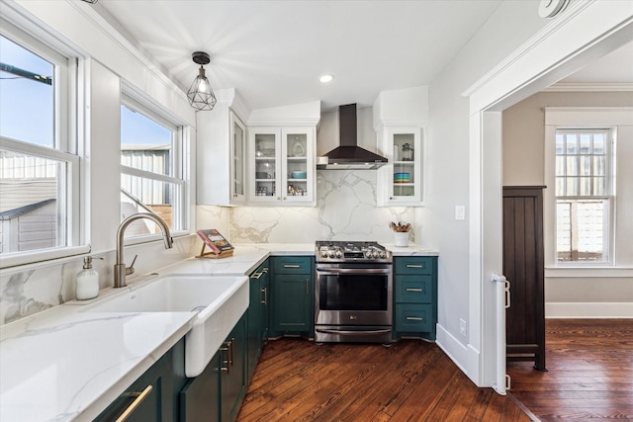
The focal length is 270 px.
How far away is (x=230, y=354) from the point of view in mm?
1451

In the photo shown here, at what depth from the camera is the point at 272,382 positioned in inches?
81.7

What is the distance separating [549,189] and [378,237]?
6.77ft

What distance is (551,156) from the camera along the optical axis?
10.5ft

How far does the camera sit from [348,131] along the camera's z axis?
129 inches

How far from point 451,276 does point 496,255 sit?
0.54 metres

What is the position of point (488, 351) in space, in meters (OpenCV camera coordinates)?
(1.26, 1.03, 2.01)

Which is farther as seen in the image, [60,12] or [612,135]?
[612,135]

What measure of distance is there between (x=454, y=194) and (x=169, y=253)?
2.40 metres

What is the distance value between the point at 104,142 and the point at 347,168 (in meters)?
2.35

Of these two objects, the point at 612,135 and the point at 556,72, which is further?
the point at 612,135

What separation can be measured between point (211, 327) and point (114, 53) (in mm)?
1526

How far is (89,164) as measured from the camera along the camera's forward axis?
4.42 ft

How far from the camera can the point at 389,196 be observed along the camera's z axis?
311cm

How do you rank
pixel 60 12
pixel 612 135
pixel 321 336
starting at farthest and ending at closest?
1. pixel 612 135
2. pixel 321 336
3. pixel 60 12

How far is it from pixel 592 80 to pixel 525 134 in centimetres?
152

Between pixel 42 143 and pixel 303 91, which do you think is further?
pixel 303 91

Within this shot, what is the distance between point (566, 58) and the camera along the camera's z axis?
52.9 inches

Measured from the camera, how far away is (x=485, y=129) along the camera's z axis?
2010 mm

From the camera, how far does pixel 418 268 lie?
275cm

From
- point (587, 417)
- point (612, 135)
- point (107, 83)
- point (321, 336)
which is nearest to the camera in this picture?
point (107, 83)

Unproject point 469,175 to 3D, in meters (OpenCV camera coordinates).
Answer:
(1.20, -0.28, 2.15)

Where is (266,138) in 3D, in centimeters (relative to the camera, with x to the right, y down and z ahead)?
(-57, -83, 315)
